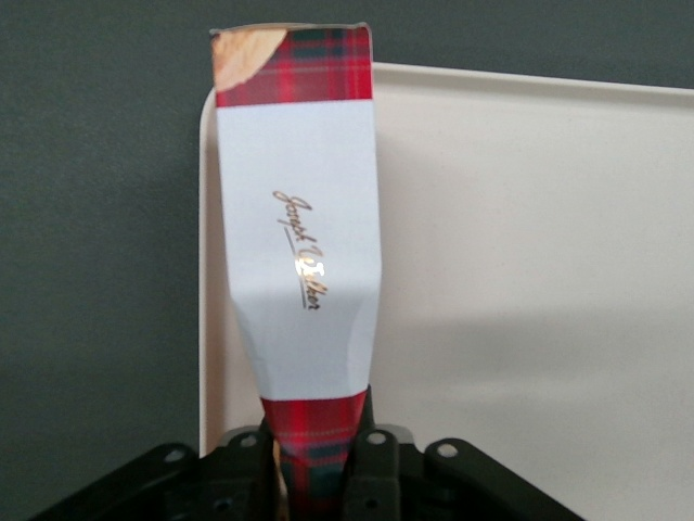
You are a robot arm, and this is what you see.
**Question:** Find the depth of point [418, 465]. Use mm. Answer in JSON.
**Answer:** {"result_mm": 111}

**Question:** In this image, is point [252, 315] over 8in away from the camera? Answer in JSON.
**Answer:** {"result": false}

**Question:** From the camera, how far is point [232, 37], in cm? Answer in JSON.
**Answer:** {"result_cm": 9.6}

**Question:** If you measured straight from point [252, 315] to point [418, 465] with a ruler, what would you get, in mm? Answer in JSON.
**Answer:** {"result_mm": 59}

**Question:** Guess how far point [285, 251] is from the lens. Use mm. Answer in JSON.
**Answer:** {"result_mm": 101}

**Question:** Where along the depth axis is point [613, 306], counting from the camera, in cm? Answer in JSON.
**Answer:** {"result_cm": 22.9}

